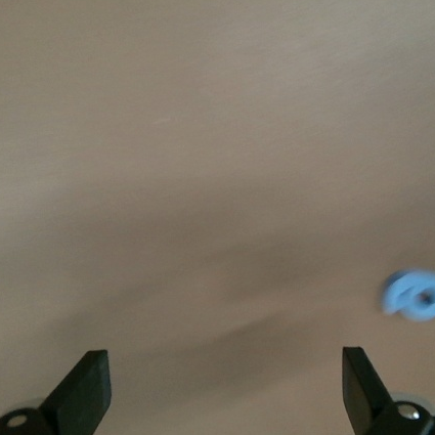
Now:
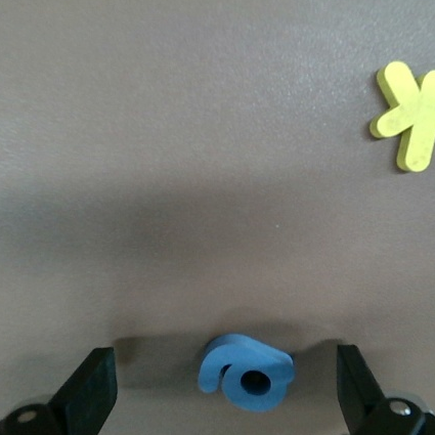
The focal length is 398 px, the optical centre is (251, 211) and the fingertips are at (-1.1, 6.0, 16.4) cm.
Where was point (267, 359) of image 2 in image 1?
[434, 279]
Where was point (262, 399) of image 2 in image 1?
[434, 306]
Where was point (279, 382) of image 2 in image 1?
out of view
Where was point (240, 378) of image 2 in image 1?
[415, 296]
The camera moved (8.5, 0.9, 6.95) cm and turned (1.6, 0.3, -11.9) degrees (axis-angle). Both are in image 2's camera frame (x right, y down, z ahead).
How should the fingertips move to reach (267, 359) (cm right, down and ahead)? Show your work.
Match in image 1: (434, 279)
Lens distortion: small
Without the rotation = (434, 279) rotated by (-1.6, -0.3, 11.9) degrees = (414, 327)
Shift in x = 414 - 267 = 147 px
Pixels from centre = 414 - 251 = 163 px
Depth = (focal length * move right - pixels from centre * move ahead) / shift = (398 * 8.5 - 163 * 6.95) / 147 = (3383 - 1132.85) / 147 = 2250.15 / 147 = 15.3 cm
Right of the camera = (x - centre x) * depth / focal length = (267 - 251) * 15.3 / 398 = 0.6 cm
Down from the camera = (y - centre y) * depth / focal length = (359 - 211) * 15.3 / 398 = 5.7 cm
From the fingertips = (right, down, depth) - fingertips = (0.6, 5.7, 15.3) - (-1.1, 6.0, 16.4) = (1.7, -0.3, -1.1) cm
Would closing now pinch that exact spot? yes
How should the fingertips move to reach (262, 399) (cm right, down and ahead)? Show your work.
Match in image 1: (434, 306)
Lens distortion: small
Without the rotation = (434, 306) rotated by (-1.6, -0.3, 11.9) degrees = (408, 353)
Shift in x = 408 - 262 = 146 px
Pixels from centre = 408 - 251 = 157 px
Depth = (focal length * move right - pixels from centre * move ahead) / shift = (398 * 8.5 - 157 * 6.95) / 146 = (3383 - 1091.15) / 146 = 2291.85 / 146 = 15.7 cm
Right of the camera = (x - centre x) * depth / focal length = (262 - 251) * 15.7 / 398 = 0.4 cm
Down from the camera = (y - centre y) * depth / focal length = (399 - 211) * 15.7 / 398 = 7.4 cm
From the fingertips = (right, down, depth) - fingertips = (0.4, 7.4, 15.7) - (-1.1, 6.0, 16.4) = (1.5, 1.4, -0.7) cm
Would closing now pinch that exact spot? maybe
